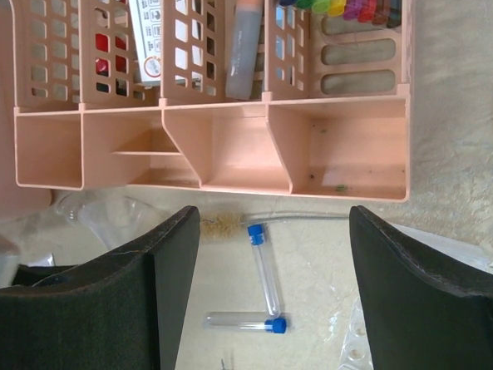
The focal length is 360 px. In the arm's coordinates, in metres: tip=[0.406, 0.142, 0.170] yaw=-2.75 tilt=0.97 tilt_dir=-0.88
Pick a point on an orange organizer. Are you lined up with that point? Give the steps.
Orange organizer: pixel (250, 150)
Going straight down, the gripper lands at: (338, 199)
Gap right in the image ≈ -0.076 m
Gap up in the image ≈ 0.038 m
Image right, in the arm's axes = (cos(yaw), sin(yaw)) = (cos(-2.75), sin(-2.75)) = (-0.924, -0.382)
Image up, in the arm's axes = (-sin(yaw), cos(yaw)) = (0.382, -0.924)
Move = gap right × image right + gap up × image up = -0.076 × (-0.924, -0.382) + 0.038 × (0.382, -0.924) = (0.085, -0.006) m
Target = tip + move = (0.406, 0.142) + (0.085, -0.006) = (0.491, 0.136) m
Distance to move = √(0.085² + (-0.006)²) = 0.085 m
Lined up (within 0.02 m)? 0.085 ≥ 0.02, so no
